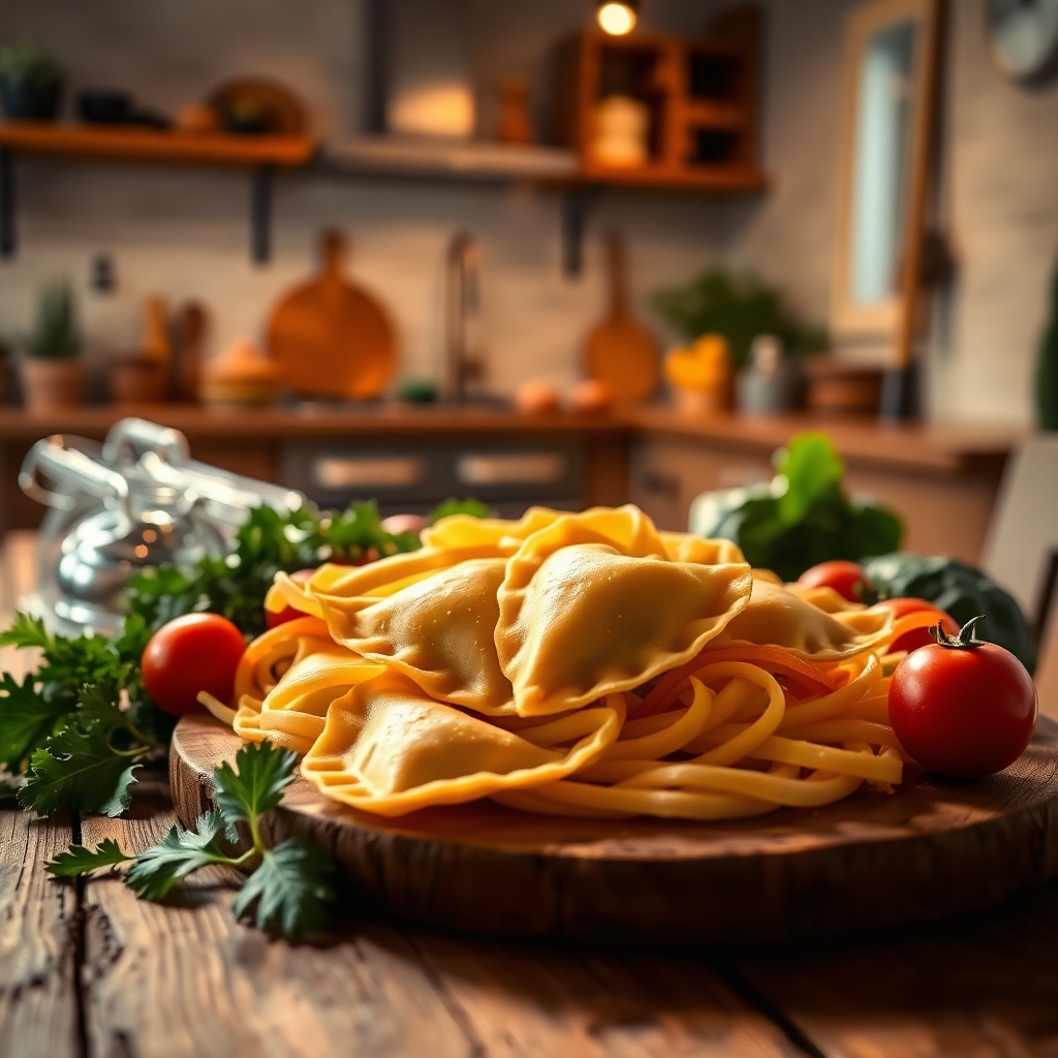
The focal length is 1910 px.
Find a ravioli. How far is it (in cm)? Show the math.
Position in the image: (435, 750)
Edge pixels: (305, 756), (616, 738)
Size in the image = sqrt((616 - 305)^2 + (756 - 738)^2) = 312 px
True size: about 8.0 cm
Depth = focal length * true size / size in the image = 1910 * 8.0 / 312 = 49.0 cm
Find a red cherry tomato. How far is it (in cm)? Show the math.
Position in the image: (963, 708)
Edge pixels: (889, 693), (1034, 722)
Size in the image = sqrt((1034 - 889)^2 + (722 - 693)^2) = 148 px
True size: about 4.0 cm
Depth = focal length * true size / size in the image = 1910 * 4.0 / 148 = 51.6 cm
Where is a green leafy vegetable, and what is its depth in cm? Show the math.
Position in the image: (185, 851)
Edge pixels: (56, 856), (324, 853)
Size in the image = sqrt((324 - 56)^2 + (856 - 853)^2) = 268 px
True size: about 7.0 cm
Depth = focal length * true size / size in the image = 1910 * 7.0 / 268 = 49.9 cm
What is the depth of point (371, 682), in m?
0.535
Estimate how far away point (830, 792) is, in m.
0.499
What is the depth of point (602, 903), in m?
0.466
